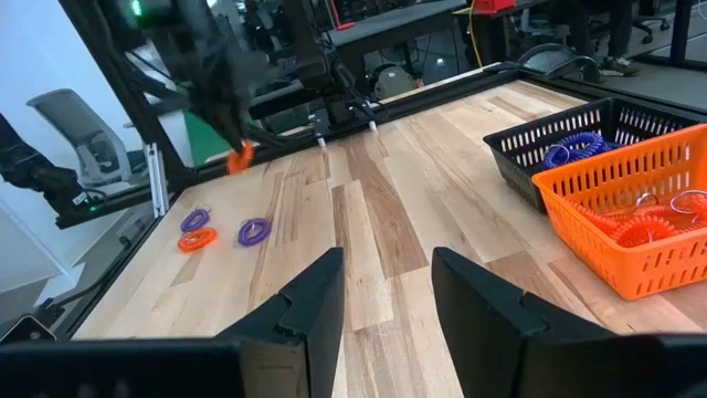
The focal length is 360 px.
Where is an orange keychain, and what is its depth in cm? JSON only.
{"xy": [194, 239], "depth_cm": 51.0}
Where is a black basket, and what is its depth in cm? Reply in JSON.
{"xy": [626, 122], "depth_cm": 38.0}
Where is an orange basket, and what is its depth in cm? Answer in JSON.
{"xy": [658, 166], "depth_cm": 30.4}
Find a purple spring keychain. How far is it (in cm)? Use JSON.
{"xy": [254, 232], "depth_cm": 48.8}
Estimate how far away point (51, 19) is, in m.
2.66
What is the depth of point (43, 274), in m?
2.56
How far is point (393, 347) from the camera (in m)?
0.27
